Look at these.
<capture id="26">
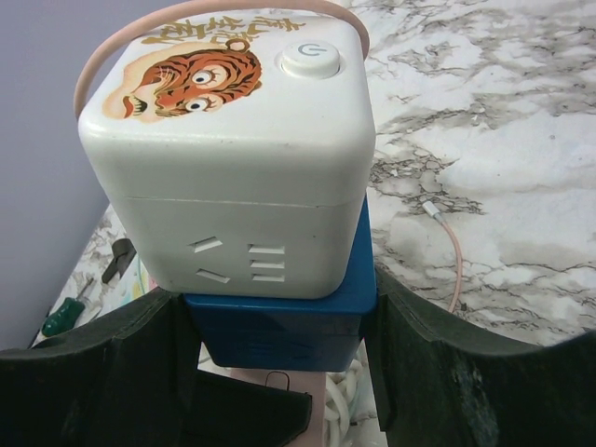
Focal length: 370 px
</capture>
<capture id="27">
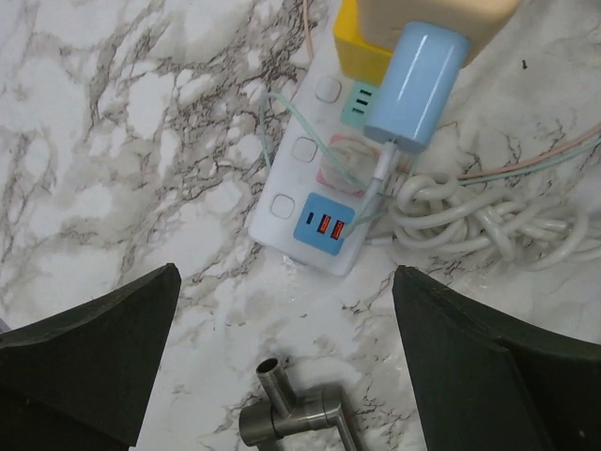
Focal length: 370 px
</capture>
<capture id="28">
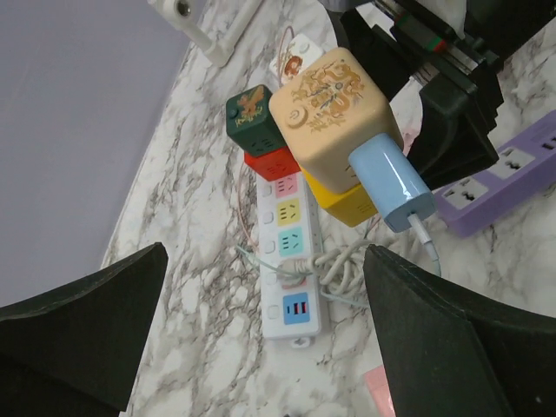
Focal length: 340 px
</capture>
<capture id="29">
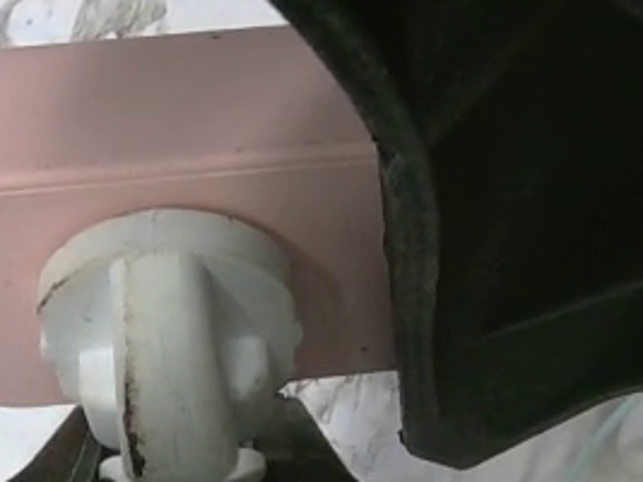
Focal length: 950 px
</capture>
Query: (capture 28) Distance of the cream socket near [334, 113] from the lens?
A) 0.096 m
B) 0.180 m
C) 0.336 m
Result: B)
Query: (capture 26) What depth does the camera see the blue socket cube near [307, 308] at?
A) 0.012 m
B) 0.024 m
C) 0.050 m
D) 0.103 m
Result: D)
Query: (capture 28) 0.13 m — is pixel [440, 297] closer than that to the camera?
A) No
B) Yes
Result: B)
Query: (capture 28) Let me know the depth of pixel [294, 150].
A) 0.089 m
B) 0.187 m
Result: B)
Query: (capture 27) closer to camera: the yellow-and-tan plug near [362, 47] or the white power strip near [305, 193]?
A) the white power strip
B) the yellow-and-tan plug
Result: B)
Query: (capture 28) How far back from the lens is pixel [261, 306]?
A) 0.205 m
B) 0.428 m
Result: B)
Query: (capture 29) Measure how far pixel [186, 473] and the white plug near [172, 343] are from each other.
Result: 0.014 m.
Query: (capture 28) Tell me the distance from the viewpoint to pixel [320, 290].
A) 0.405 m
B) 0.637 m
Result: A)
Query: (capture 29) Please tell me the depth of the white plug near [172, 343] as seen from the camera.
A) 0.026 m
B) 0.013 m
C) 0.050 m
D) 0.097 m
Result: D)
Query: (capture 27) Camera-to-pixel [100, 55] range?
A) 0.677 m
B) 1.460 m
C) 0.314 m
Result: C)
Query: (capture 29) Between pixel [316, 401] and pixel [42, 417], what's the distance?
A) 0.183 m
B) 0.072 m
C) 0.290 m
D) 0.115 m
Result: D)
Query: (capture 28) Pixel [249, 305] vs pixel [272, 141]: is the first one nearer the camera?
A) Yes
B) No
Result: B)
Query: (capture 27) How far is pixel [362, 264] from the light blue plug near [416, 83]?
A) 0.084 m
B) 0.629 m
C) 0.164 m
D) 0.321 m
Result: C)
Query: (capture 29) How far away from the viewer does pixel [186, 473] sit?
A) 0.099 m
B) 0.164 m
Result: A)
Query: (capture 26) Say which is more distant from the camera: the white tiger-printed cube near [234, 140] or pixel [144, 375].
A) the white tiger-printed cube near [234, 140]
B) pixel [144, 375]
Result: B)
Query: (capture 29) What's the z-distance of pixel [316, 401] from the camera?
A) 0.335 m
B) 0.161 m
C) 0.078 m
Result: A)
